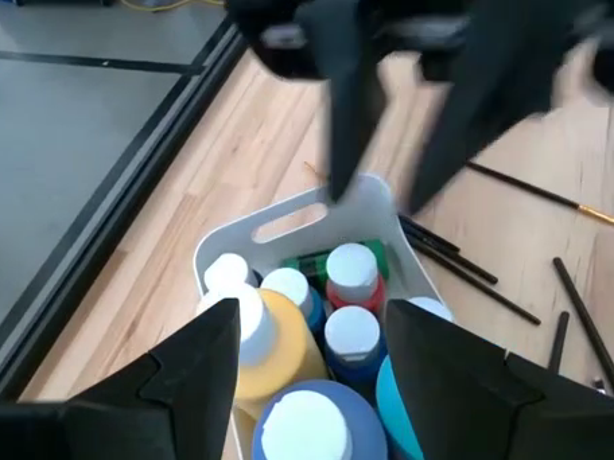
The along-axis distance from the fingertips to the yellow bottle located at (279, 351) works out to 5.4 centimeters.
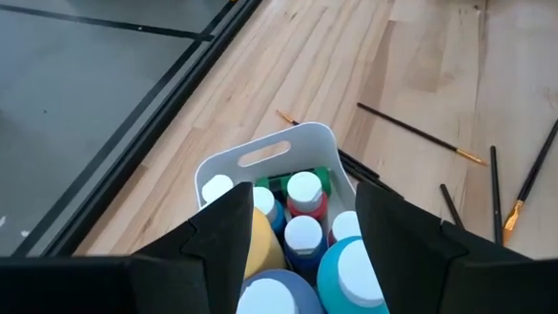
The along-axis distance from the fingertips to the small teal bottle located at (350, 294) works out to 1.2 centimeters.
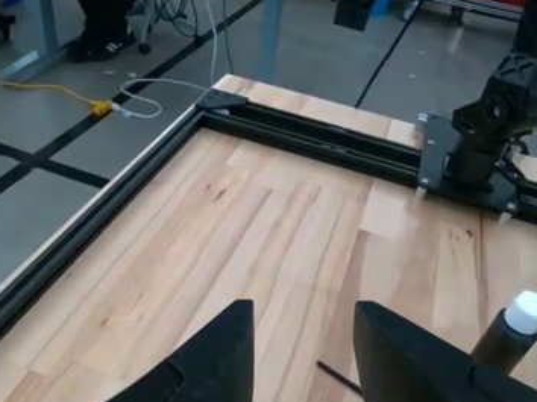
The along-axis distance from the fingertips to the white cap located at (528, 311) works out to 22.8 centimeters.
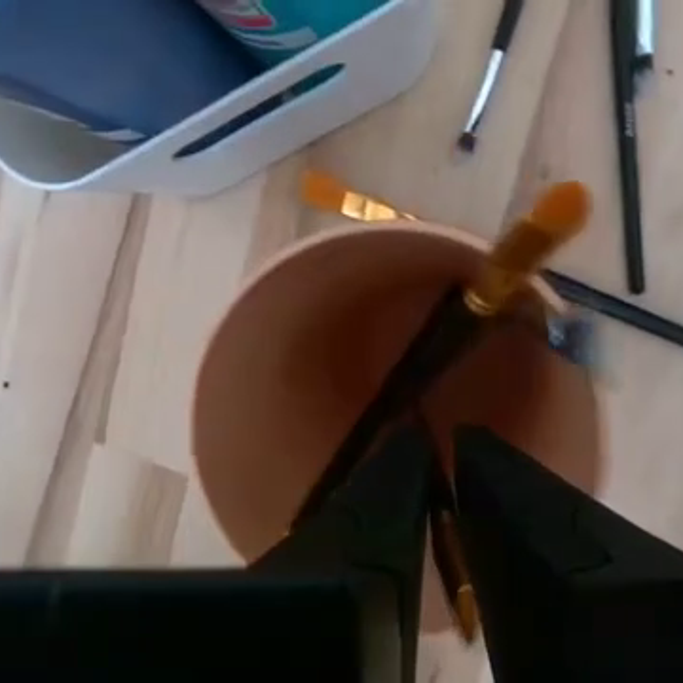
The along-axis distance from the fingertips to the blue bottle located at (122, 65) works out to 5.4 centimeters.
